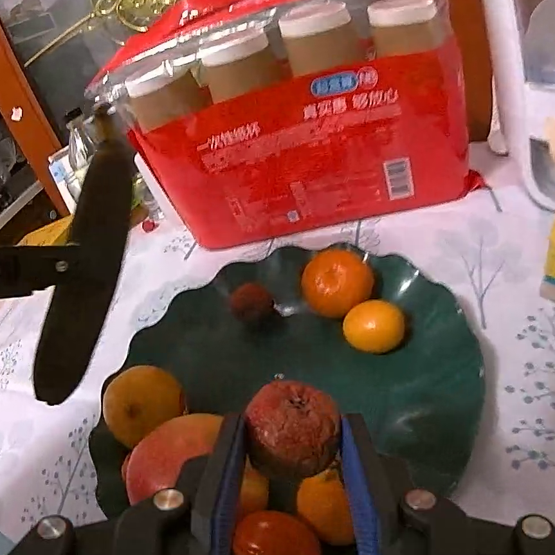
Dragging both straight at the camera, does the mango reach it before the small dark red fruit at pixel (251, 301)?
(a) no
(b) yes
b
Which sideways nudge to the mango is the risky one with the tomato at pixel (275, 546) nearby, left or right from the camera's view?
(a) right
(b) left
a
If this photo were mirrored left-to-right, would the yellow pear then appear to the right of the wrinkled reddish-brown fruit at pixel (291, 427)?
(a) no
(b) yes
b
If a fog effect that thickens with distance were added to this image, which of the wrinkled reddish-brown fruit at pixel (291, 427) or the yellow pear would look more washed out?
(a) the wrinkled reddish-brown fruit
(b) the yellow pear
b
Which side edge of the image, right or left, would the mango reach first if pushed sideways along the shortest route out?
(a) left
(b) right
a
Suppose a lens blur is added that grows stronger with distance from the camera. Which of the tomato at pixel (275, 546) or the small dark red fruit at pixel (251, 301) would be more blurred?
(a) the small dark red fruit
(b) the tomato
a
